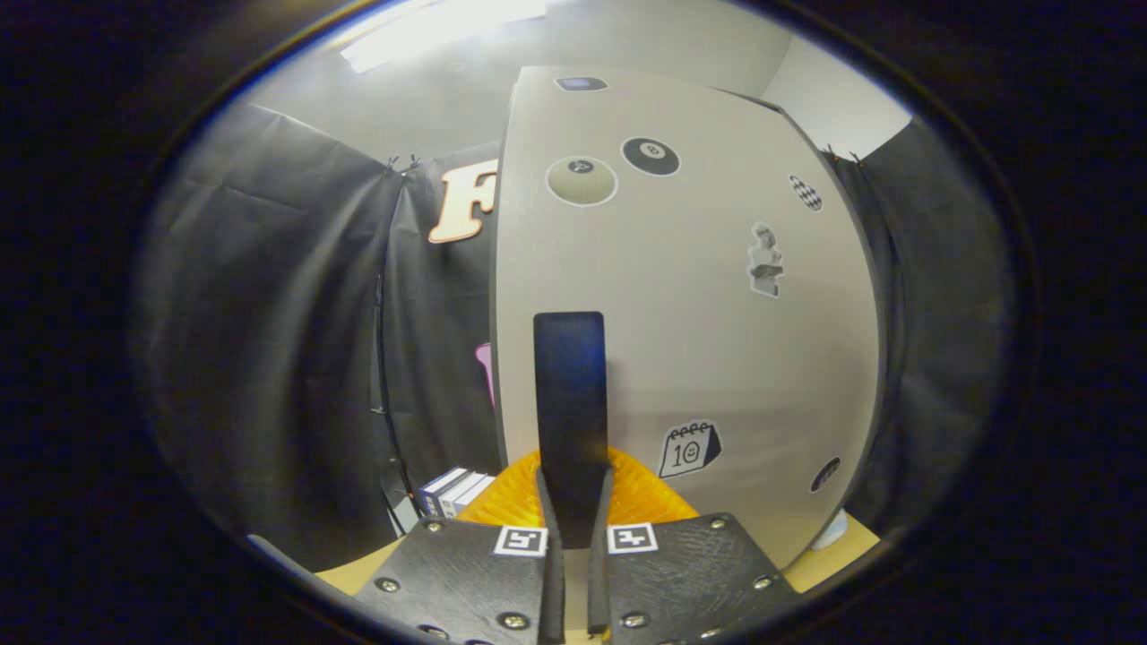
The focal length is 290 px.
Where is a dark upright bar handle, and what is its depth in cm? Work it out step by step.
Position in the image: (570, 403)
Edge pixels: (539, 431), (607, 428)
Span in pixels = sqrt((607 - 539)^2 + (431 - 428)^2) = 68 px
Real span: about 2.7 cm
Depth = focal length * real span / span in pixels = 290 * 2.7 / 68 = 11.5 cm
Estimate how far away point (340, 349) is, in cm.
42.4
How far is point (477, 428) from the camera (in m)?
0.516
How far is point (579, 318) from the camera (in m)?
0.116
